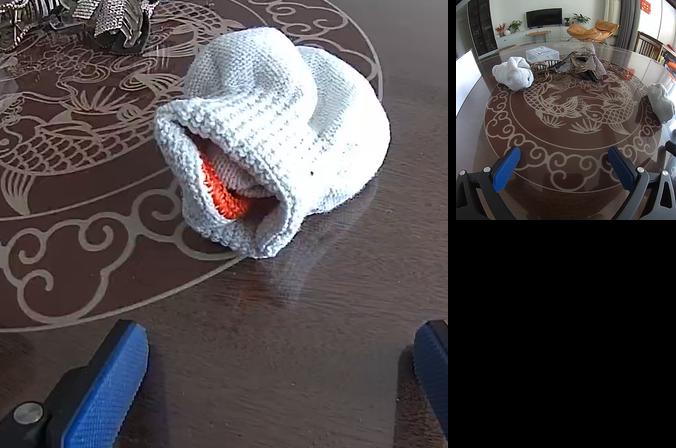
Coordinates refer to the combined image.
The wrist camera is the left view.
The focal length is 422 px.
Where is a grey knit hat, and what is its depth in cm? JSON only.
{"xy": [276, 144], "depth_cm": 11.4}
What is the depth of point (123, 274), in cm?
13.8
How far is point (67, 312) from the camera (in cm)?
12.9
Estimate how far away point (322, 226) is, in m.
0.150
